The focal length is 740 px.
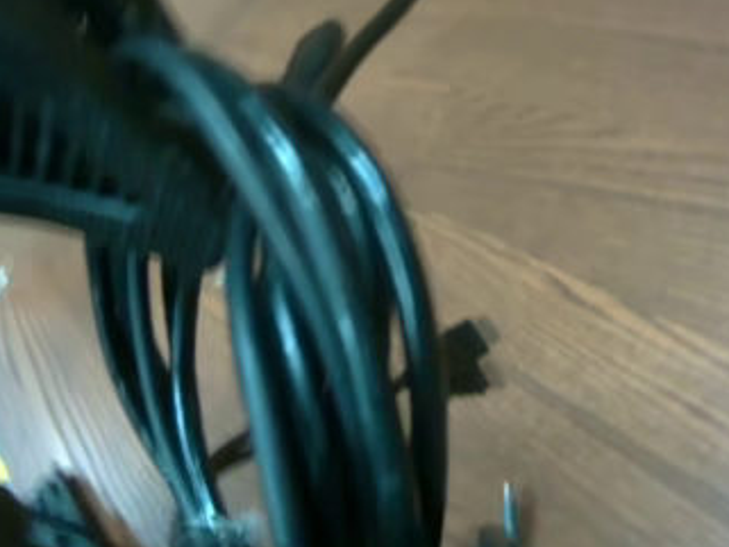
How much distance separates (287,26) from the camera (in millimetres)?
928

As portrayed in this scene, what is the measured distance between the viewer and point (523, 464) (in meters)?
0.43

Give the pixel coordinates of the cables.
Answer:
[312, 273]

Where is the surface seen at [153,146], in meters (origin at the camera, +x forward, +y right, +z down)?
(0.112, -0.032, -0.019)

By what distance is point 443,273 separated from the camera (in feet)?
1.82

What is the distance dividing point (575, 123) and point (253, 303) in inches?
20.03

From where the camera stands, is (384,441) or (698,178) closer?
(384,441)

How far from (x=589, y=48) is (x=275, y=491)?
58.1 centimetres

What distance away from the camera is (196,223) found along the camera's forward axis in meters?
0.12

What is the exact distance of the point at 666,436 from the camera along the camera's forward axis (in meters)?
0.40

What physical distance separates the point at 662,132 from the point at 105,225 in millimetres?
475

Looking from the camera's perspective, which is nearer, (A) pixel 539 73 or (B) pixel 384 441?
(B) pixel 384 441

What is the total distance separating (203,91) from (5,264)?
37.69 inches

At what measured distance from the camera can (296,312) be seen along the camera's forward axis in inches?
3.92

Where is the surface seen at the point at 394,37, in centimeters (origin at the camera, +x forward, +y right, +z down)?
(77.4, 3.1, -24.6)

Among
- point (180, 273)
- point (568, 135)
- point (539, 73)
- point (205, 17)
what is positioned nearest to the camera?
point (180, 273)

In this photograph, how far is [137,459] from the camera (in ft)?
2.04

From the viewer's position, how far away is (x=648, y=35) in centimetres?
57.7
